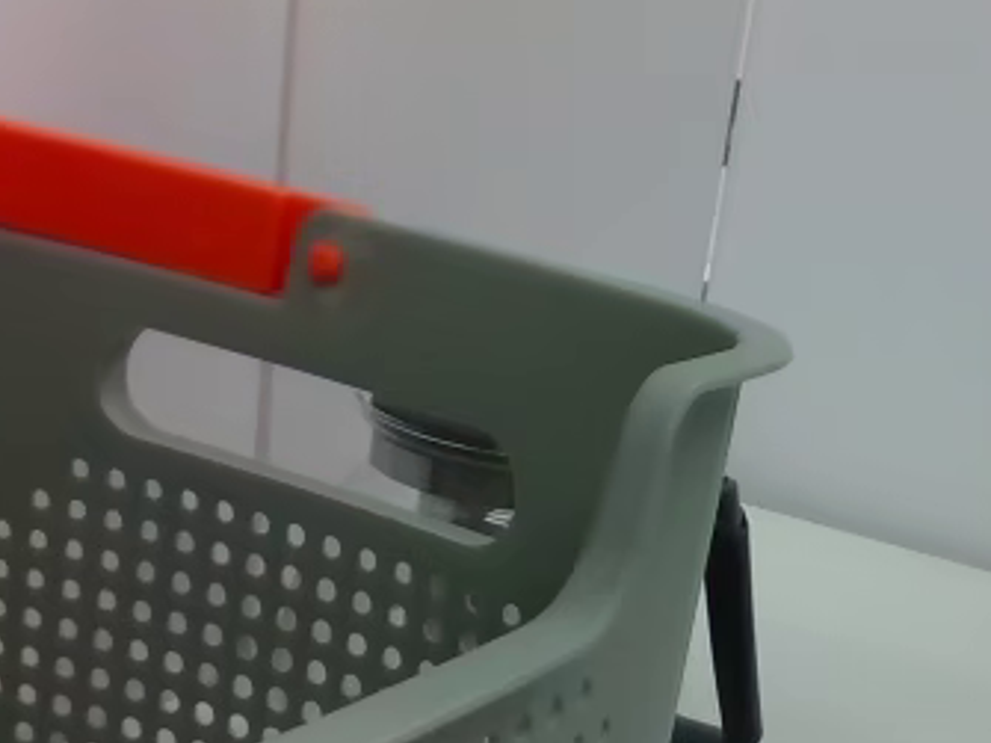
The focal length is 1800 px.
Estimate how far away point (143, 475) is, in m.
0.424
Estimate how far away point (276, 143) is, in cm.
61.0
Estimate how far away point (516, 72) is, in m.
0.738
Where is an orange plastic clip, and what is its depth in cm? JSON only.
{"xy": [84, 179], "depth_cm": 41.0}
